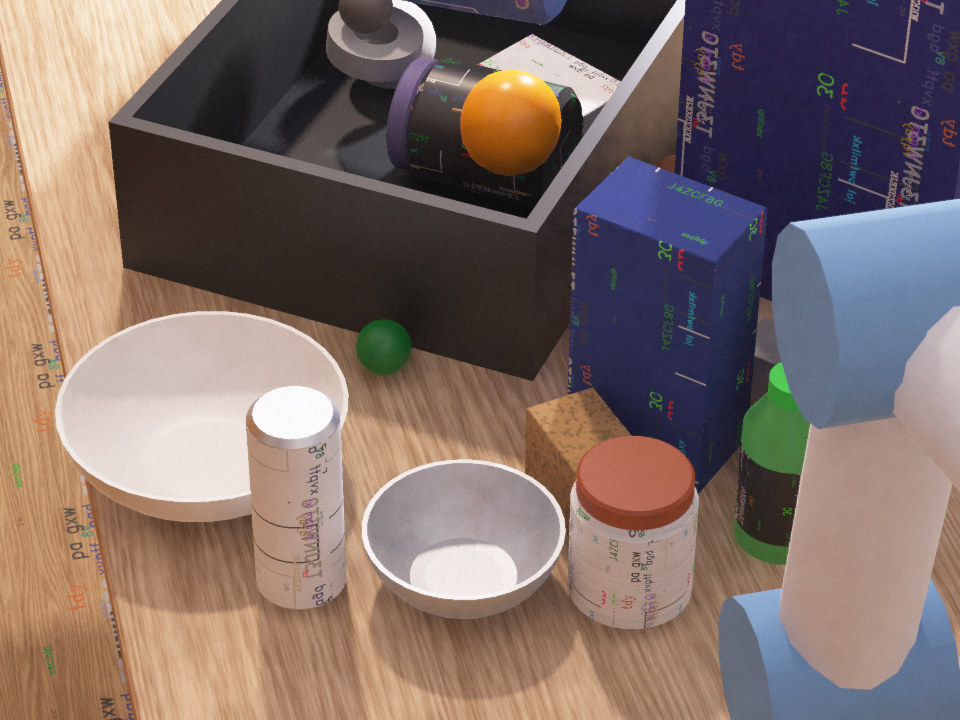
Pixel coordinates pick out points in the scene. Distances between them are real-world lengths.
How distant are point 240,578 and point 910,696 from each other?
462 mm

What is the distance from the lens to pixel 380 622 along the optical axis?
1.59 m

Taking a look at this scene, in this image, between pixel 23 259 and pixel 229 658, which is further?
pixel 23 259

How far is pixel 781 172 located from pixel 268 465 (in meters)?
0.43

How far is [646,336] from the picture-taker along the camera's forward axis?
162.0cm

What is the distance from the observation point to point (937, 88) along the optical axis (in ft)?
5.39

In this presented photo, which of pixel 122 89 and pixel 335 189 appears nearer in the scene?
pixel 335 189

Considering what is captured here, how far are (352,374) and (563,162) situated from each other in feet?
0.77

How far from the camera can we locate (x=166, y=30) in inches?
81.50

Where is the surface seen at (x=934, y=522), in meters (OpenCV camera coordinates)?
(0.207, 0.074, 1.237)

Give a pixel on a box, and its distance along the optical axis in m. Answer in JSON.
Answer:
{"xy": [667, 308], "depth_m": 1.598}

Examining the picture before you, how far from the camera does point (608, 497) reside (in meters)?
1.53

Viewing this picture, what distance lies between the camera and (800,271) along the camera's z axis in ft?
3.79

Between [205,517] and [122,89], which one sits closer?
[205,517]

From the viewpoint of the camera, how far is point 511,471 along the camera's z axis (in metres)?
1.62

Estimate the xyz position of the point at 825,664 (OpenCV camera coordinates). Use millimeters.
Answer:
(165, 146, 1301)

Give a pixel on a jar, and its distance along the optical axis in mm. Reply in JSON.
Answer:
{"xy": [632, 532], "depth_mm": 1532}

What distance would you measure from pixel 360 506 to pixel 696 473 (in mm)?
206

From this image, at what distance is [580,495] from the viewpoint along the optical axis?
154.3 cm
